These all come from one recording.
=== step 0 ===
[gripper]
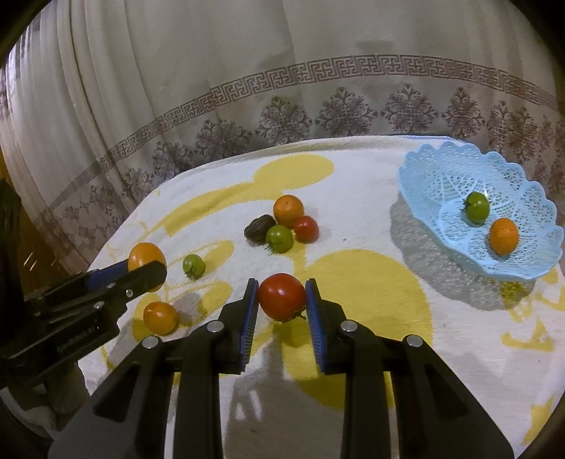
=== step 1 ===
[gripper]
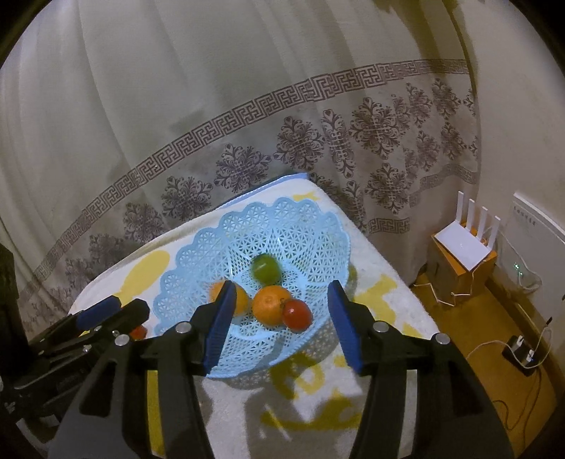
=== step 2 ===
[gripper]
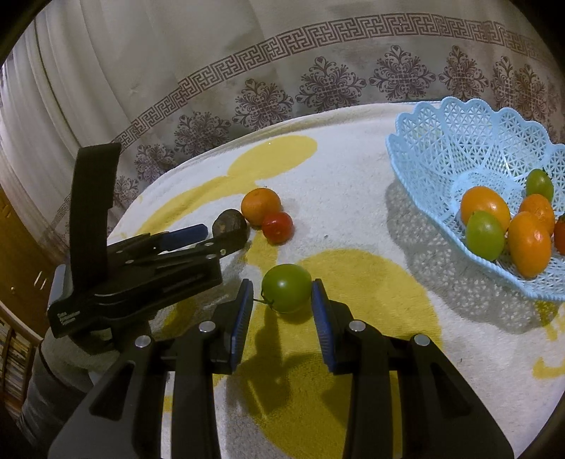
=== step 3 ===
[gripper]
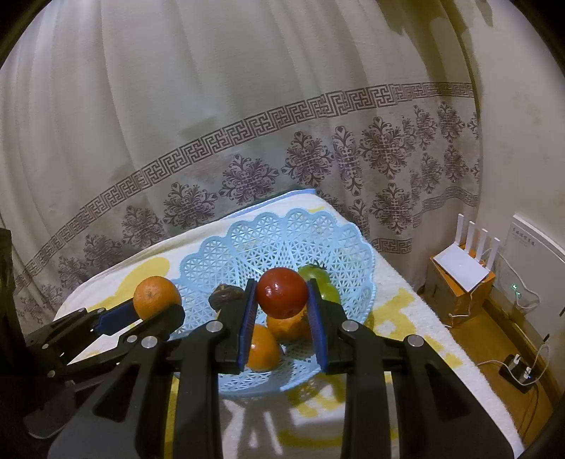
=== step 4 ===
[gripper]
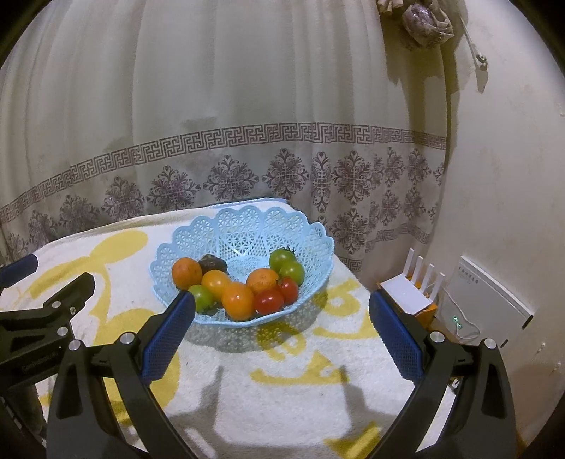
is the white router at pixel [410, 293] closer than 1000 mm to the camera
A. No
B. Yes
B
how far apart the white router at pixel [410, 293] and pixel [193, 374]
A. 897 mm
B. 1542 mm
A
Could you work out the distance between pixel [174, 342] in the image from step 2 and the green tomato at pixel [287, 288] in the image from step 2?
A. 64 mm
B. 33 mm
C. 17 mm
A
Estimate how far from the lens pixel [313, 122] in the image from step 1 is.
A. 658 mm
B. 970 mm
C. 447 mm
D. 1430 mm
C
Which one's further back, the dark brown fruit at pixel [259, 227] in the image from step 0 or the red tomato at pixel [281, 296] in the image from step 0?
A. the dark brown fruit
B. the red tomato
A
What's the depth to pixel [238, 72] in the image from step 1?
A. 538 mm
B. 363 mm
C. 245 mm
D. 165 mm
B
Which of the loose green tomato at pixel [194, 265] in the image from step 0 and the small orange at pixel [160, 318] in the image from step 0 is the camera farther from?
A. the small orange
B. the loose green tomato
B
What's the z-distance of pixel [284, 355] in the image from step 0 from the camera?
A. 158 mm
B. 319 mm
A
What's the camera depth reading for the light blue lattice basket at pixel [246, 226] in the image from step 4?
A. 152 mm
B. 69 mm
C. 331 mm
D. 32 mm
C
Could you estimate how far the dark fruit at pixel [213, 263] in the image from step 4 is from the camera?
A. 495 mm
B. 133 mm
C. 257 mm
C
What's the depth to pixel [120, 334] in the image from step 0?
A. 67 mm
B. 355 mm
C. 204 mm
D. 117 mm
C
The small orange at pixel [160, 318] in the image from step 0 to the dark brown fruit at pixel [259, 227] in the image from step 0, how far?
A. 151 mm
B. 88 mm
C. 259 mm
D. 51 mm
A
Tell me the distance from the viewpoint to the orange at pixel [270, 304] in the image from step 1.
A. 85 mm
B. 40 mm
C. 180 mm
C
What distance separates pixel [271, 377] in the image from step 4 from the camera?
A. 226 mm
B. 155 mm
B
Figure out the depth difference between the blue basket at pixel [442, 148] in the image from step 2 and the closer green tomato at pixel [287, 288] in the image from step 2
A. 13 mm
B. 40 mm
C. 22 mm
B
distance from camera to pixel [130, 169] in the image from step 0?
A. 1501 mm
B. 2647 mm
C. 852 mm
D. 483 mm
D
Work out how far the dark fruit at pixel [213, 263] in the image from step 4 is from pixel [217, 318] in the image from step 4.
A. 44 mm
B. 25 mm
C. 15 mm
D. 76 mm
D
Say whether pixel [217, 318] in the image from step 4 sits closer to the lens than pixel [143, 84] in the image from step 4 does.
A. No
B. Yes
B
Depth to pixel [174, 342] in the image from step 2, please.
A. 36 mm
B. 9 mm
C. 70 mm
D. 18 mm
C
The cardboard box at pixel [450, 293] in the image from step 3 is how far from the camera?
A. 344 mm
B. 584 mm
B
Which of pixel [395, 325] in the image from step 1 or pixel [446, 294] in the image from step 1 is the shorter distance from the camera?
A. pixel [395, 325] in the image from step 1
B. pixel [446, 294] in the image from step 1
A
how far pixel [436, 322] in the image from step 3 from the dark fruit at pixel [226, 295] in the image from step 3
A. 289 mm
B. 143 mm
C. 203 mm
C
